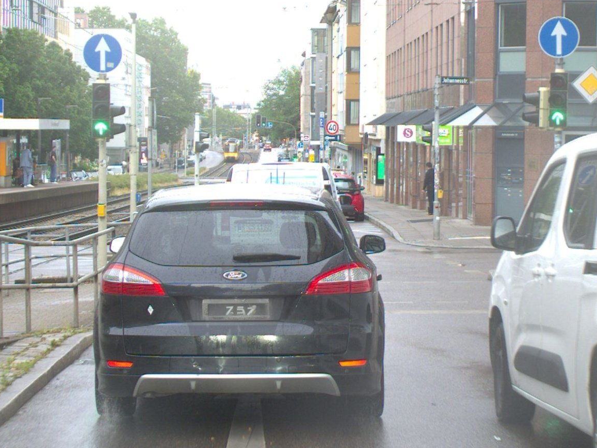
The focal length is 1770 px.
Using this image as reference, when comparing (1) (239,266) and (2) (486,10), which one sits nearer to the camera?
(1) (239,266)

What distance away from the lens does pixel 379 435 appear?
10.4m

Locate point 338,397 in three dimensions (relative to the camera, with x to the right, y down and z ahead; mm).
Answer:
(229, 978, 10055)

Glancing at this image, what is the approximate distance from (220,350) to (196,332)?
170mm

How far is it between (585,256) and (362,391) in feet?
5.51

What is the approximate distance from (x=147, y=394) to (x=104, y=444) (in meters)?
0.38

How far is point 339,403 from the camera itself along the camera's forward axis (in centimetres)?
1005

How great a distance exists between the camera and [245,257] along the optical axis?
1003cm

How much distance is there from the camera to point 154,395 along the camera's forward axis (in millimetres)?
10062

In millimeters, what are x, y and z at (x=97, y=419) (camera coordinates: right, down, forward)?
(-1186, 1144, 10423)

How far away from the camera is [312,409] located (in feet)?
32.9

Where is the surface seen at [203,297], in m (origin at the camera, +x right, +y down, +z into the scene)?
(-0.54, 0.41, 10.01)

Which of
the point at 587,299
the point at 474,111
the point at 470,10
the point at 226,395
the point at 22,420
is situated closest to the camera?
the point at 587,299

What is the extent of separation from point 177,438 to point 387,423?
3.92 ft

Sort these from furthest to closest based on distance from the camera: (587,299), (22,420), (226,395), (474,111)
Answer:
(474,111) > (22,420) > (226,395) > (587,299)

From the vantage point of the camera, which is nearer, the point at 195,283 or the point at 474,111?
the point at 195,283

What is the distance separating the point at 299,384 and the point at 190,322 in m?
0.71

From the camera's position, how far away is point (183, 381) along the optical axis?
32.7 feet

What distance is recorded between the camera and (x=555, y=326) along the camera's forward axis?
31.6 feet

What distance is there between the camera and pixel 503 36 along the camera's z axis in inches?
1836

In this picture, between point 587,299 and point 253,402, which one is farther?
point 253,402

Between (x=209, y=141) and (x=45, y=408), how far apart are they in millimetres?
32654

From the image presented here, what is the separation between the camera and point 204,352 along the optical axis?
9.96 meters
